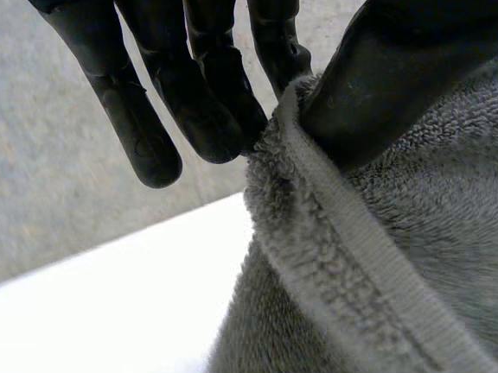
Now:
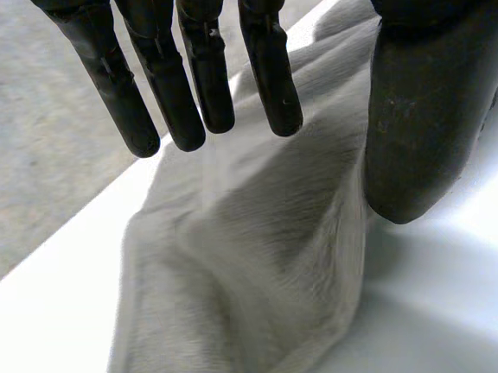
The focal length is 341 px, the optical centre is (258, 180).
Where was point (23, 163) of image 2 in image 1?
[67, 191]
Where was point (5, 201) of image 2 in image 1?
[36, 218]
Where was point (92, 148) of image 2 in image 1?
[130, 198]
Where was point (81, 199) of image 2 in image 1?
[99, 238]
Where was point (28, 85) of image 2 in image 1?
[104, 129]
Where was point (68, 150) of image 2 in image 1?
[109, 193]
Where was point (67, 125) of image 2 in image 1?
[118, 172]
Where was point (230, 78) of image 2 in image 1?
hidden
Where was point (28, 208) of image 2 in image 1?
[52, 230]
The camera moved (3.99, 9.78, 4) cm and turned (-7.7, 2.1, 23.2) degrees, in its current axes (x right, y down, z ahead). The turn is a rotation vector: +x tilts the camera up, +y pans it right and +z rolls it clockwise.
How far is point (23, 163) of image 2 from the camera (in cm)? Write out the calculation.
In image 1: (67, 191)
Lens distortion: small
With the camera's turn undone = (67, 191) rotated by (7.7, -2.1, -23.2) degrees = (64, 224)
Parallax in y = 224 - 163 = 61 px
Pixels from centre = 224 - 180 = 44 px
Depth = (focal length * move down - pixels from centre * move ahead) / parallax = (341 * 9.78 - 44 * 4) / 61 = (3334.98 - 176) / 61 = 3158.98 / 61 = 51.8 cm
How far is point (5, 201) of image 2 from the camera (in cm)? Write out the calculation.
In image 1: (36, 218)
Lens distortion: small
With the camera's turn undone = (36, 218) rotated by (7.7, -2.1, -23.2) degrees = (48, 260)
Parallax in y = 260 - 201 = 59 px
Pixels from centre = 260 - 180 = 80 px
Depth = (focal length * move down - pixels from centre * move ahead) / parallax = (341 * 9.78 - 80 * 4) / 59 = (3334.98 - 320) / 59 = 3014.98 / 59 = 51.1 cm
